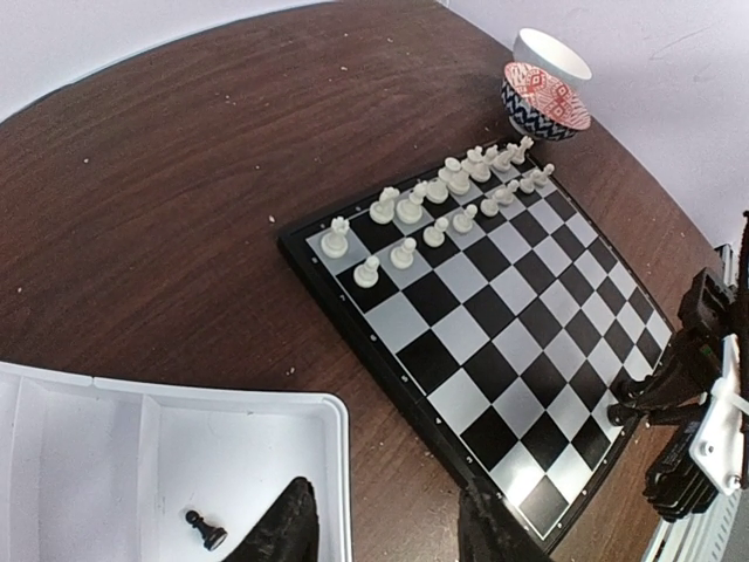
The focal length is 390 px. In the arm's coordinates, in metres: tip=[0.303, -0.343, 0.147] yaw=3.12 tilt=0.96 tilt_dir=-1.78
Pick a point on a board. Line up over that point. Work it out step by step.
Board: at (497, 342)
Spot straight below the gripper: (336, 494)
Offset right in the picture ≈ 0.110 m
Offset up in the picture ≈ 0.100 m
Picture right, in the arm's axes = (cos(yaw), sin(yaw)) = (cos(3.12), sin(3.12)) = (-1.000, 0.022)
Picture up, in the arm's axes = (-sin(yaw), cos(yaw)) = (-0.022, -1.000)
Move = offset right · picture right + offset up · picture up = 0.110 · (-1.000, 0.022) + 0.100 · (-0.022, -1.000) = (-0.112, -0.098) m
Target = tip + move = (0.303, -0.343) + (-0.112, -0.098) = (0.191, -0.441) m
Distance to move = √((-0.112)² + (-0.098)²) = 0.149 m
Lined up already (within 0.02 m)? 0.149 ≥ 0.02, so no
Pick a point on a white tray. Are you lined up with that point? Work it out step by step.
White tray: at (108, 459)
Spot straight below the gripper: (336, 494)
Offset right in the picture ≈ -0.131 m
Offset up in the picture ≈ 0.001 m
Picture right, in the arm's axes = (cos(yaw), sin(yaw)) = (cos(3.12), sin(3.12)) = (-1.000, 0.022)
Picture up, in the arm's axes = (-sin(yaw), cos(yaw)) = (-0.022, -1.000)
Move = offset right · picture right + offset up · picture up = -0.131 · (-1.000, 0.022) + 0.001 · (-0.022, -1.000) = (0.131, -0.004) m
Target = tip + move = (0.303, -0.343) + (0.131, -0.004) = (0.434, -0.347) m
Distance to move = √(0.131² + (-0.004)²) = 0.131 m
Lined up (within 0.02 m)? 0.131 ≥ 0.02, so no
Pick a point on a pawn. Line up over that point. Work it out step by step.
Pawn: at (435, 233)
Spot straight below the gripper: (336, 494)
Offset right in the picture ≈ 0.062 m
Offset up in the picture ≈ 0.174 m
Picture right, in the arm's axes = (cos(yaw), sin(yaw)) = (cos(3.12), sin(3.12)) = (-1.000, 0.022)
Picture up, in the arm's axes = (-sin(yaw), cos(yaw)) = (-0.022, -1.000)
Move = offset right · picture right + offset up · picture up = 0.062 · (-1.000, 0.022) + 0.174 · (-0.022, -1.000) = (-0.066, -0.173) m
Target = tip + move = (0.303, -0.343) + (-0.066, -0.173) = (0.237, -0.516) m
Distance to move = √((-0.066)² + (-0.173)²) = 0.185 m
Lined up already (within 0.02 m)? 0.185 ≥ 0.02, so no
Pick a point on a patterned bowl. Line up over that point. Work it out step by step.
Patterned bowl: at (531, 108)
Spot straight below the gripper: (336, 494)
Offset right in the picture ≈ 0.173 m
Offset up in the picture ≈ 0.343 m
Picture right, in the arm's axes = (cos(yaw), sin(yaw)) = (cos(3.12), sin(3.12)) = (-1.000, 0.022)
Picture up, in the arm's axes = (-sin(yaw), cos(yaw)) = (-0.022, -1.000)
Move = offset right · picture right + offset up · picture up = 0.173 · (-1.000, 0.022) + 0.343 · (-0.022, -1.000) = (-0.181, -0.339) m
Target = tip + move = (0.303, -0.343) + (-0.181, -0.339) = (0.122, -0.682) m
Distance to move = √((-0.181)² + (-0.339)²) = 0.384 m
Lined up already (within 0.02 m)? 0.384 ≥ 0.02, so no
